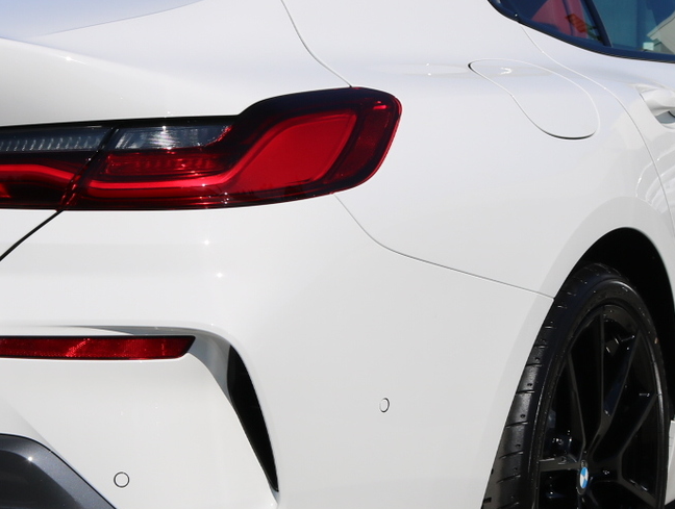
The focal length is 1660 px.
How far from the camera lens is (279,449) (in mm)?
2283

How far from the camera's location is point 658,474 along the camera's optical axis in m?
3.26

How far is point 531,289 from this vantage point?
2678 millimetres

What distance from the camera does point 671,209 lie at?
3171mm

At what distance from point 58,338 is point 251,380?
0.87 feet

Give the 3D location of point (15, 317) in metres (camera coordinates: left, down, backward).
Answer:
(0.43, 0.08, -2.18)

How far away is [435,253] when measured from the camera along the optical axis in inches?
97.2

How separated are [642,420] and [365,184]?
1047 millimetres

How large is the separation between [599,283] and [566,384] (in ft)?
0.60

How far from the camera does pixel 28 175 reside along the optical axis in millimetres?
2203

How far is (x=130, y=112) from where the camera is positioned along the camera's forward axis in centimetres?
221

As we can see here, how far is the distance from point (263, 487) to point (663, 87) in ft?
4.59

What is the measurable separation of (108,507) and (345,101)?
2.19ft

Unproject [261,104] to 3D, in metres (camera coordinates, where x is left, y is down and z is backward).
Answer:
(0.10, -0.21, -2.28)

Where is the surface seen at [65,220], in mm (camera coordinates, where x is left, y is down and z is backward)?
(363, -46, -2190)

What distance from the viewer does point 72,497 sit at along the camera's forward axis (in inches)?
86.1

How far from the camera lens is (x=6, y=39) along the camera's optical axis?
2258 mm

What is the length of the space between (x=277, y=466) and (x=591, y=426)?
908 millimetres
